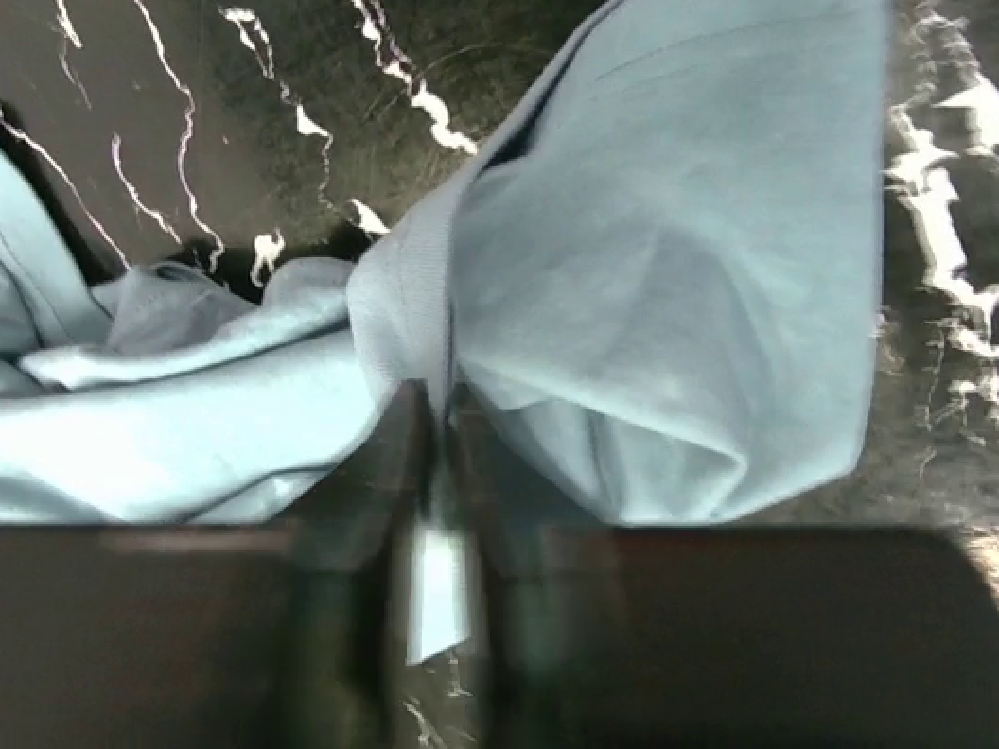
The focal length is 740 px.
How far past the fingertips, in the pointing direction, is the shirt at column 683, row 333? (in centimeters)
2.7 centimeters
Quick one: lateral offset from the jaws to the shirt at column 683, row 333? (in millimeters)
right: 59 millimeters
